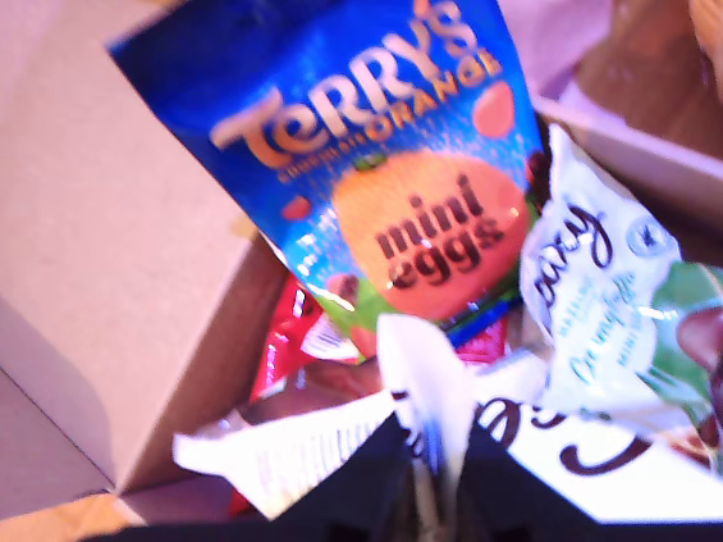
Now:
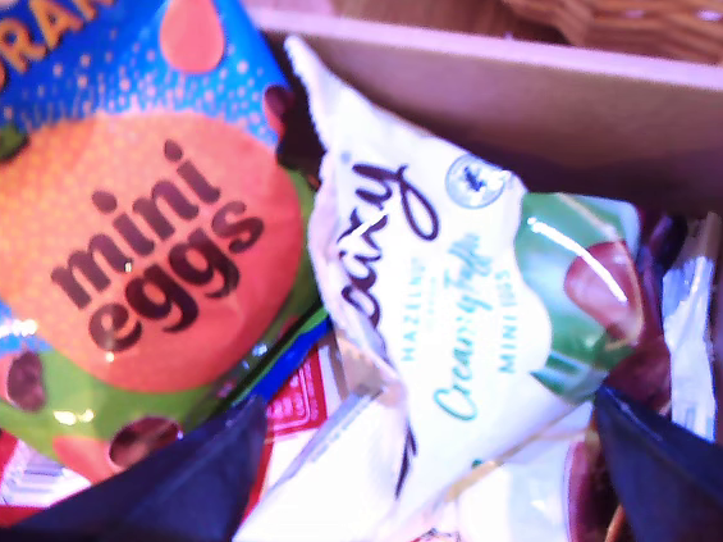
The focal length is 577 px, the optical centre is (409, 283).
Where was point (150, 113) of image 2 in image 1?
[455, 154]
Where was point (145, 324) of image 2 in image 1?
[419, 277]
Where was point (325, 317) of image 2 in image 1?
[518, 294]
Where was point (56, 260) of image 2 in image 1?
[381, 229]
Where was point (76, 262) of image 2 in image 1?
[391, 232]
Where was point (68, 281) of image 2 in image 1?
[384, 242]
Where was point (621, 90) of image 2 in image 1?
out of view
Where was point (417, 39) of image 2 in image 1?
[639, 142]
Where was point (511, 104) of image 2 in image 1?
[694, 193]
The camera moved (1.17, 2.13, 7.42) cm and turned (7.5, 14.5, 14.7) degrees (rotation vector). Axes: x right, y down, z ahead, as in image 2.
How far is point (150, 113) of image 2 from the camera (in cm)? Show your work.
In image 1: (455, 154)
Lens distortion: small
With the camera's turn undone = (455, 154) rotated by (-7.5, -14.5, -14.7) degrees = (285, 241)
Disparity in x = 285 - 150 = 135 px
Pixels from centre = 285 - 409 = -124 px
Depth = (focal length × move right - pixels from centre × move ahead) / disparity = (577 × 1.17 - (-124) × 7.42) / 135 = (675.09 - (-920.08)) / 135 = 1595.17 / 135 = 11.8 cm
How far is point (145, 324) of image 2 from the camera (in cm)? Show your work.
In image 1: (419, 277)
Lens distortion: small
With the camera's turn undone = (419, 277) rotated by (-7.5, -14.5, -14.7) degrees = (279, 370)
Disparity in x = 279 - 145 = 134 px
Pixels from centre = 279 - 409 = -130 px
Depth = (focal length × move right - pixels from centre × move ahead) / disparity = (577 × 1.17 - (-130) × 7.42) / 134 = (675.09 - (-964.6)) / 134 = 1639.69 / 134 = 12.2 cm
